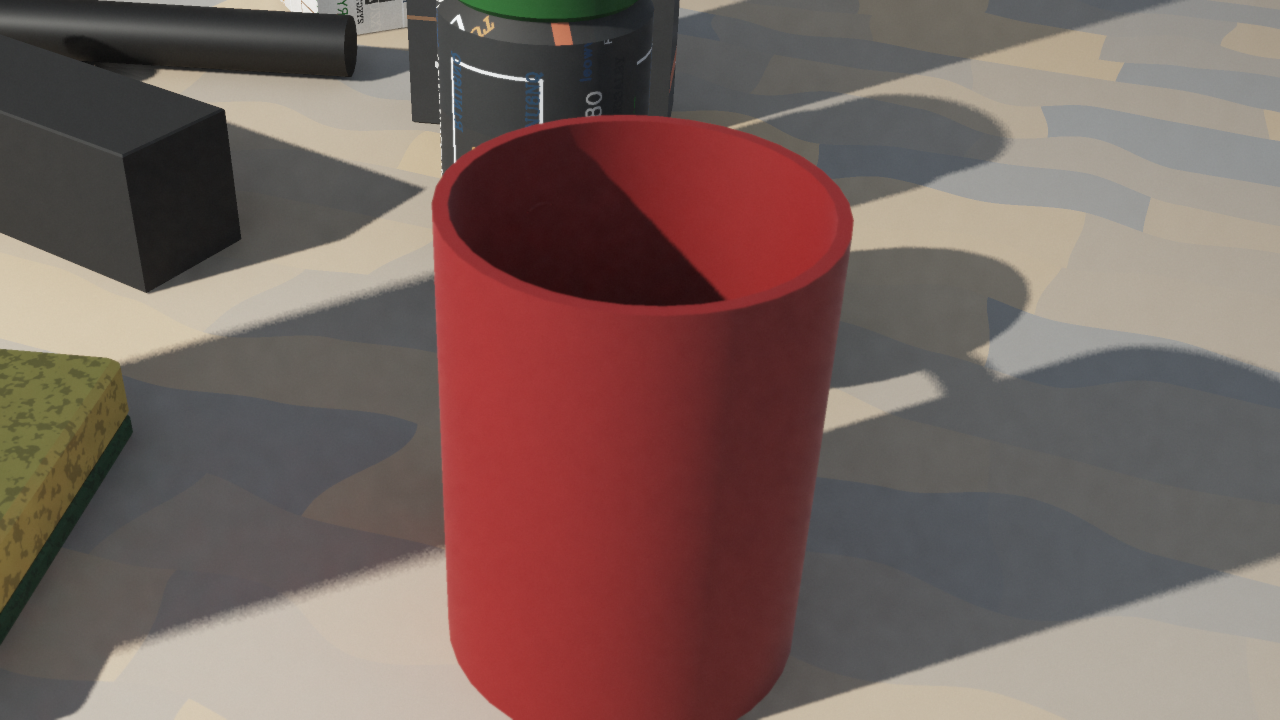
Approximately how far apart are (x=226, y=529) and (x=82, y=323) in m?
0.11

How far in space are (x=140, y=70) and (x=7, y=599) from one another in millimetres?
321

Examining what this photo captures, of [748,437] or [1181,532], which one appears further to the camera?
[1181,532]

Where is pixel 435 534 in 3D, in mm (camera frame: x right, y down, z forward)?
(-51, 44, 355)

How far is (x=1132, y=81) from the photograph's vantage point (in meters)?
0.62

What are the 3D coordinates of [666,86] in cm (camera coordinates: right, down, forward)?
(1.0, -10.3, 53.4)

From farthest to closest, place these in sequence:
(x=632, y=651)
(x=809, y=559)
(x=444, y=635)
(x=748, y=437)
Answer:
(x=809, y=559)
(x=444, y=635)
(x=632, y=651)
(x=748, y=437)

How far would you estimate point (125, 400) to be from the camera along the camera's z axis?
0.38 meters

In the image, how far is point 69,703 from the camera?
305 millimetres

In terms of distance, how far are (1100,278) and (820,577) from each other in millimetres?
188

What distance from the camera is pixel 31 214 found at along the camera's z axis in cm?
45.3

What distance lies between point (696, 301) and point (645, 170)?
0.03 metres

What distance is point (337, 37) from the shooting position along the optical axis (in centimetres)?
56.7

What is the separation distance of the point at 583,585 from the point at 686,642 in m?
0.03

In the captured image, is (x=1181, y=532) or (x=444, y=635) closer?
(x=444, y=635)

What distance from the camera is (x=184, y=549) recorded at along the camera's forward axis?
1.136 feet

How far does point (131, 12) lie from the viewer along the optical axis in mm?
569

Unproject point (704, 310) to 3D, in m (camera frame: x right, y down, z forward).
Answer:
(0.011, -0.008, 0.242)

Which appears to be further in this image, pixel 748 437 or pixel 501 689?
pixel 501 689

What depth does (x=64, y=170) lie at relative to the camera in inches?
17.02

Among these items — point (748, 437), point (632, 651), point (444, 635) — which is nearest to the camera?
point (748, 437)

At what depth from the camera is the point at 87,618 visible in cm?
32.6

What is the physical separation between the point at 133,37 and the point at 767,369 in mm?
407
